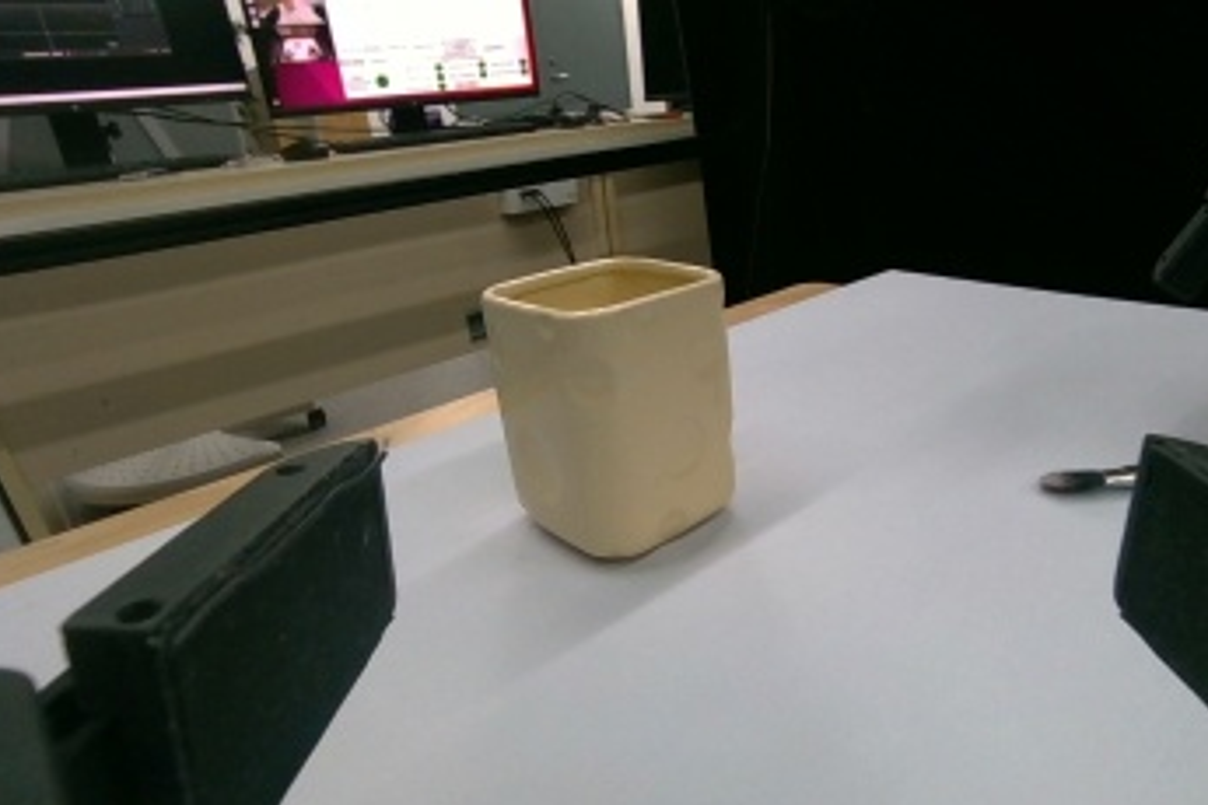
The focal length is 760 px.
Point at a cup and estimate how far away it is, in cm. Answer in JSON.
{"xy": [614, 407], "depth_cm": 28.4}
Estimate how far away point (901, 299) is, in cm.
64.7
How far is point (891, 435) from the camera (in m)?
0.41
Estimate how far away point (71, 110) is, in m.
1.42
